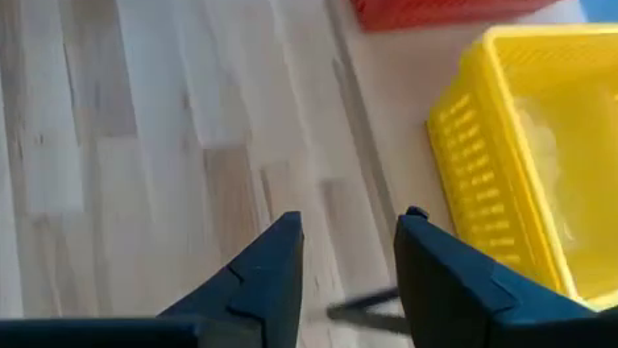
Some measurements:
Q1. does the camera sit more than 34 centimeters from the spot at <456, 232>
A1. no

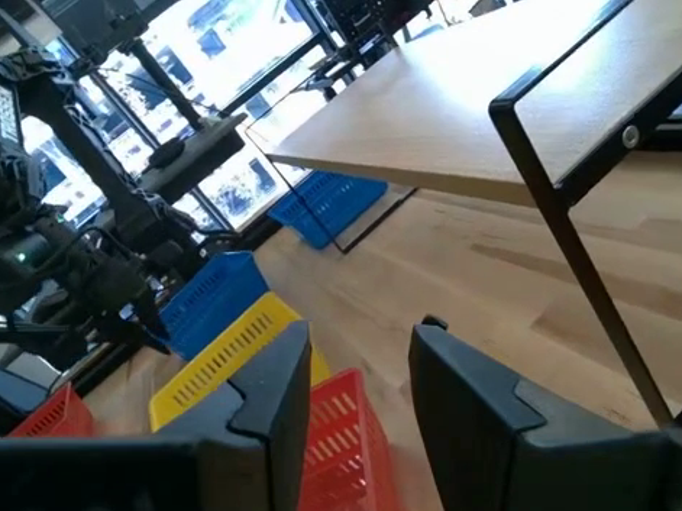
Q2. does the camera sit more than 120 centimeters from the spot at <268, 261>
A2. no

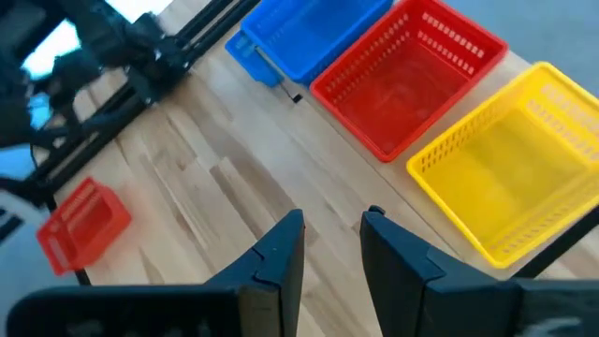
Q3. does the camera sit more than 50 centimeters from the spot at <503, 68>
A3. no

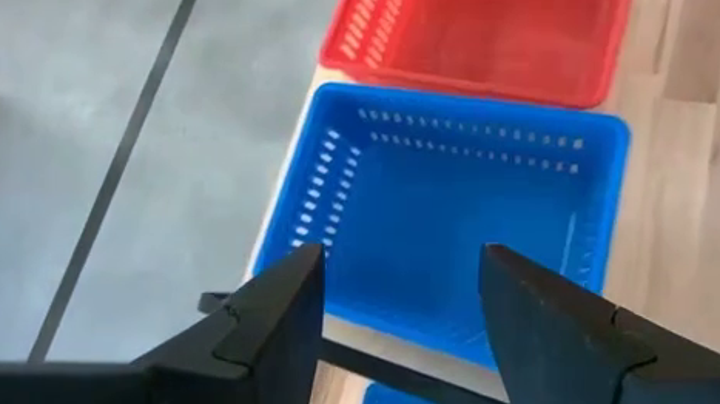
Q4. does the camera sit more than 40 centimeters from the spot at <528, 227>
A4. no

